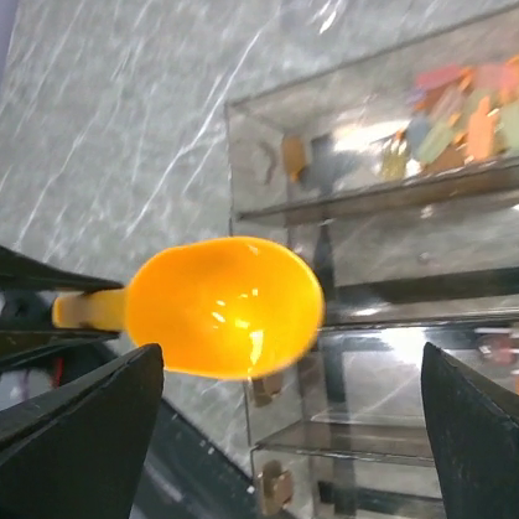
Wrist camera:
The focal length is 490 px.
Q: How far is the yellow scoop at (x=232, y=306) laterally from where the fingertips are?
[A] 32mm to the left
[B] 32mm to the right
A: [A]
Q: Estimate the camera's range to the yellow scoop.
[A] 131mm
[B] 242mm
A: [B]
